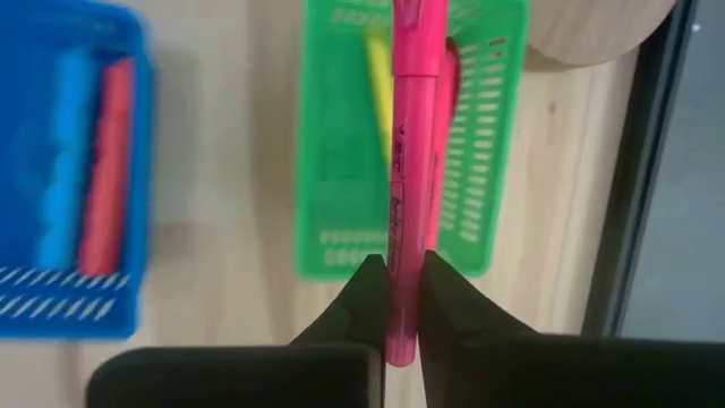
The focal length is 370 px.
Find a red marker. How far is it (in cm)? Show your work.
Location: (102, 244)
Edge pixels: (98, 276), (123, 60)
Size in pixels = sqrt((123 - 98)^2 + (276 - 60)^2) = 217 px
Real size: about 12.0 cm
Distance from the camera = focal length * real size / size in pixels = 370 * 12.0 / 217 = 20.5 cm
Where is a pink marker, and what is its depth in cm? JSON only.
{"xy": [416, 124], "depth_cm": 8.1}
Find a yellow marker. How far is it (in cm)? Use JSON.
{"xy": [378, 47], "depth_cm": 21.5}
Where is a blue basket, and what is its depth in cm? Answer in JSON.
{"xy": [59, 304], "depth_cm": 18.9}
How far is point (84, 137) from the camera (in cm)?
19.3
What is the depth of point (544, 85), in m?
0.258
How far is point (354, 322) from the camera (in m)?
0.065
